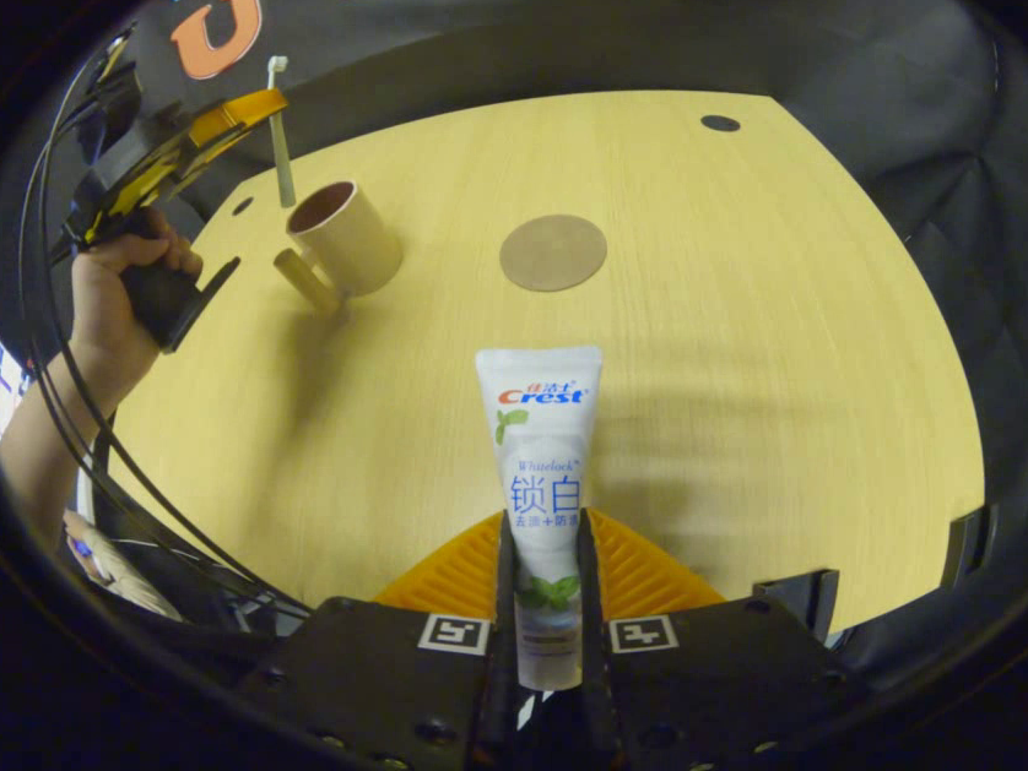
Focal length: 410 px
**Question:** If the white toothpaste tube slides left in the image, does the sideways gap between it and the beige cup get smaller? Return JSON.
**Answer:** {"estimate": "yes"}

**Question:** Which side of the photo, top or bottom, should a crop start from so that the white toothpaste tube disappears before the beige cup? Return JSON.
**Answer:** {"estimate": "bottom"}

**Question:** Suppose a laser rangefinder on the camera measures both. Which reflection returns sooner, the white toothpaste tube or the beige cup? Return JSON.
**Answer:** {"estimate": "the white toothpaste tube"}

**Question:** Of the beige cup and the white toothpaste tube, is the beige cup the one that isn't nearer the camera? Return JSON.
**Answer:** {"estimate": "yes"}

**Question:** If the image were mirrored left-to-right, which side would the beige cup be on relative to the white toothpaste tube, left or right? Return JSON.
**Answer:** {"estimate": "right"}

